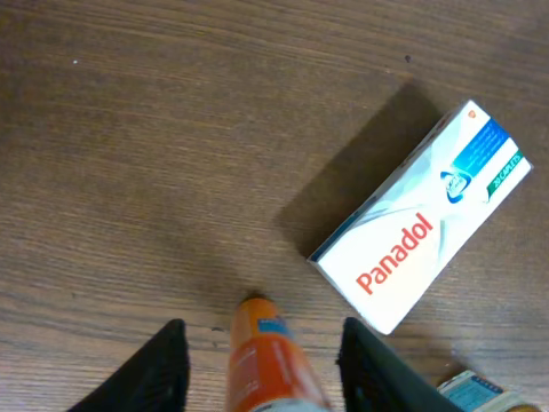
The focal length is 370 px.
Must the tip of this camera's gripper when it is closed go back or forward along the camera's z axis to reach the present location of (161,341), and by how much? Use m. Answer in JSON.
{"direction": "back", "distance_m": 0.017}

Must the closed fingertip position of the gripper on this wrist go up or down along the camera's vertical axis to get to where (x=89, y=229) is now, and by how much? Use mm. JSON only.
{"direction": "up", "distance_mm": 22}

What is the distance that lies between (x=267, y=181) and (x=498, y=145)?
0.405ft

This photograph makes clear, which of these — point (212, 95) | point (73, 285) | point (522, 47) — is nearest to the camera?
point (73, 285)

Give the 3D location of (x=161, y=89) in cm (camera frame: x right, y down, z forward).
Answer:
(-6.2, -6.4, 20.2)

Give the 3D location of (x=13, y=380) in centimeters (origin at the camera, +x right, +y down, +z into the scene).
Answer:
(-12.8, 8.6, 17.8)

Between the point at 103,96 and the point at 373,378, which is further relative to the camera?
the point at 103,96

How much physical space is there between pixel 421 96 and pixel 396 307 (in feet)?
0.416

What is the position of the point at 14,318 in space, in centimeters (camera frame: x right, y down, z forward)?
(-12.9, 5.6, 18.0)

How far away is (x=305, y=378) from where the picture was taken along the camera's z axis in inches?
4.25

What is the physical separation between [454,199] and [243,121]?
0.119 metres

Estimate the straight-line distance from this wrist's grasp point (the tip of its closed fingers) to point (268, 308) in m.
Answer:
0.089

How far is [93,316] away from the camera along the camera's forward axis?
186 millimetres

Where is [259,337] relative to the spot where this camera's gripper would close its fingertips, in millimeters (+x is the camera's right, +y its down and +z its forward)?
(-3, 15, 43)

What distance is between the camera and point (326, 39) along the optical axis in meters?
0.220

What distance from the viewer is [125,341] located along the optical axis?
0.187 m

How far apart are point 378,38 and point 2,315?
255mm

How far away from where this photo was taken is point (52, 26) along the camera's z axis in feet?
0.643

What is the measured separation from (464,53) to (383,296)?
16.3 cm

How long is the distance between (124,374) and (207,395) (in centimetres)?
14.3

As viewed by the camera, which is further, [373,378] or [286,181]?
[286,181]

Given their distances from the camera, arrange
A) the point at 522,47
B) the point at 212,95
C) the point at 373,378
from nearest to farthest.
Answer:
the point at 373,378, the point at 212,95, the point at 522,47

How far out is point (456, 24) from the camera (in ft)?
0.767

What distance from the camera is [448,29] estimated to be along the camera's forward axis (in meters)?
0.233

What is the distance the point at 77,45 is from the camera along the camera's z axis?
197 millimetres

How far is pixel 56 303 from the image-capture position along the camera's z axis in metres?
0.184

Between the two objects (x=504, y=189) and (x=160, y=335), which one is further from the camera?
(x=504, y=189)
